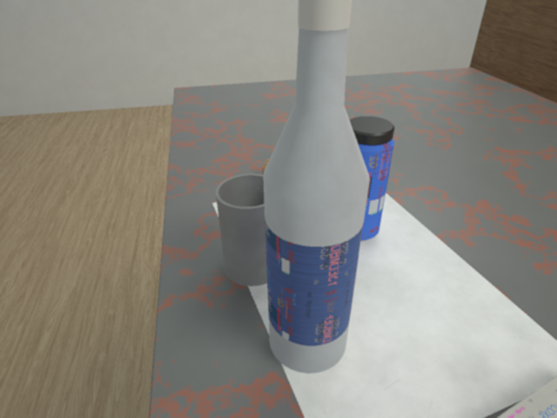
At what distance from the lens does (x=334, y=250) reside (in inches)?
10.72

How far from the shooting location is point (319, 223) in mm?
257

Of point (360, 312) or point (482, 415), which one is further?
point (360, 312)

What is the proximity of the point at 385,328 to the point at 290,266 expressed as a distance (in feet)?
0.55

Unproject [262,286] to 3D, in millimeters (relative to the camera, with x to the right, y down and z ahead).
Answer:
(-19, 89, 443)

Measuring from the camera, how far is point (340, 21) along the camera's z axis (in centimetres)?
21.1

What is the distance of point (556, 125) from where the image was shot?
823mm

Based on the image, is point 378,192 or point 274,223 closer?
point 274,223

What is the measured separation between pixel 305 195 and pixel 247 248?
0.18m

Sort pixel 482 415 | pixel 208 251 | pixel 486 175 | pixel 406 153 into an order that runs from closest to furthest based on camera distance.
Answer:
pixel 482 415, pixel 208 251, pixel 486 175, pixel 406 153

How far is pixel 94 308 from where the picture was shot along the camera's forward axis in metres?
1.41

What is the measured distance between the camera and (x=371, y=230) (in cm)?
49.5

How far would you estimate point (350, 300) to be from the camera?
1.062ft

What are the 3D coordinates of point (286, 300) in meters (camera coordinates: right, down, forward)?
(0.007, 0.072, 0.307)

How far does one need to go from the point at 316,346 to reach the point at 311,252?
0.11 meters

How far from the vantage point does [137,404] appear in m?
1.11

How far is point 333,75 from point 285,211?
9.1 centimetres
